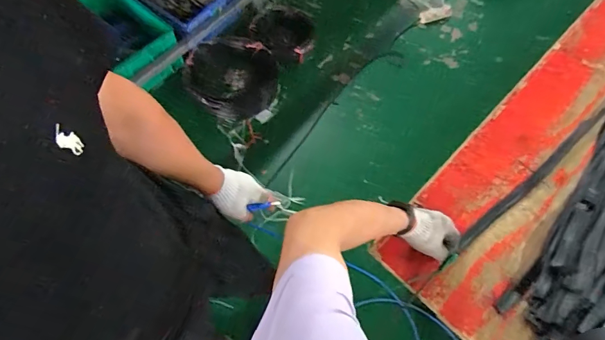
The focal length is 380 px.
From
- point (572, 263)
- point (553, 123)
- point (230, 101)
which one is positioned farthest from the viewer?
point (230, 101)

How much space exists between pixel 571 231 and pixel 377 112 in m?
1.08

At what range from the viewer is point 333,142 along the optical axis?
173.1cm

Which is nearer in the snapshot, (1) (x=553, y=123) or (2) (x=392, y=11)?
(1) (x=553, y=123)

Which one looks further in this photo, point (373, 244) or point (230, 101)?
point (230, 101)

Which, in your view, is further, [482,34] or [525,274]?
[482,34]

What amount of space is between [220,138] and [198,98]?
0.686ft

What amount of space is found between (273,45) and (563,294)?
1558mm

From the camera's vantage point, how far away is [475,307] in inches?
28.30

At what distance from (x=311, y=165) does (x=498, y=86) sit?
0.98 meters

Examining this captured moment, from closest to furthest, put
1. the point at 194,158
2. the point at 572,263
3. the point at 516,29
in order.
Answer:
1. the point at 194,158
2. the point at 572,263
3. the point at 516,29

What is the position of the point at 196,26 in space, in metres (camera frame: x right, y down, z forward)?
(-0.495, -0.673, 1.803)

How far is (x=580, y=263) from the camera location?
0.71 m

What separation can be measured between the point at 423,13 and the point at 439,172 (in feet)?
4.87

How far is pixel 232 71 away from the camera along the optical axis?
1795 mm

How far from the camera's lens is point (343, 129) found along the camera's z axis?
5.659 feet

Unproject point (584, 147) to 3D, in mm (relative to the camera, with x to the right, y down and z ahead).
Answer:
(635, -51, 864)

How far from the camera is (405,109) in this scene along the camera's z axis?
1774 millimetres

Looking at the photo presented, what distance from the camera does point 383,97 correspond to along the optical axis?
179.7cm

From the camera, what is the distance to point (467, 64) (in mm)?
1888

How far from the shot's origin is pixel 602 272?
69.6 cm

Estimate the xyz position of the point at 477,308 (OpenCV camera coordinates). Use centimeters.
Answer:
(32.7, 25.9, 71.7)

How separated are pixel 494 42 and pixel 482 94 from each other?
1.075 ft
